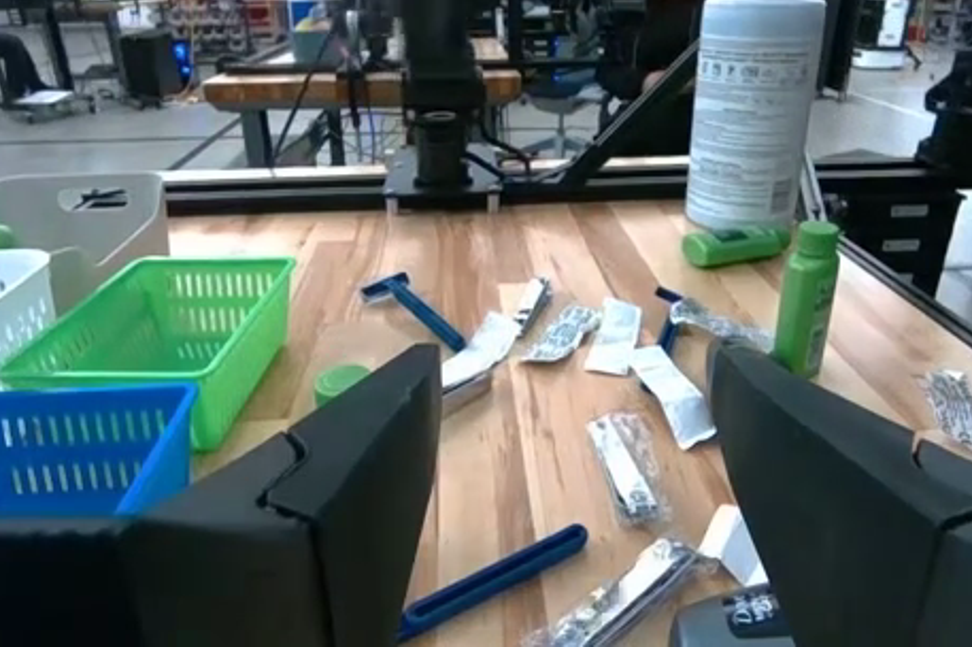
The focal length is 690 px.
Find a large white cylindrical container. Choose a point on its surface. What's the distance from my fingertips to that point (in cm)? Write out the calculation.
Where the fingertips would meet: at (585, 392), depth ≈ 11.0 cm
Large white cylindrical container: at (753, 111), depth ≈ 63.6 cm
Forward = object depth - fingertip depth = 63.6 - 11.0 = 52.6 cm
Right of the fingertips ≈ 20.4 cm
Down from the fingertips ≈ -16.6 cm
Total distance = √(forward² + right² + down²) = √(52.6² + 20.4² + (-16.6)²) = 58.8 cm
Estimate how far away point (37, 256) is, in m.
0.402
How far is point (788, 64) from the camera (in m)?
0.617
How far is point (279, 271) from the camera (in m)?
0.472
